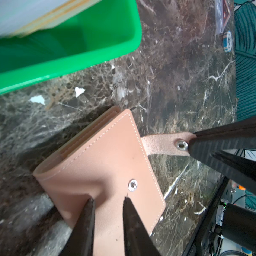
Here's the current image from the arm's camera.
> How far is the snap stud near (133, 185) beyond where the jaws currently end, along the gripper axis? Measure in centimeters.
2.0
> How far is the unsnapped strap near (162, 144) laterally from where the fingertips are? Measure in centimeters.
right 5.1
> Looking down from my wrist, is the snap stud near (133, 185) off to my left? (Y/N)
N
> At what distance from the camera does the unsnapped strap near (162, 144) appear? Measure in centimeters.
13.1
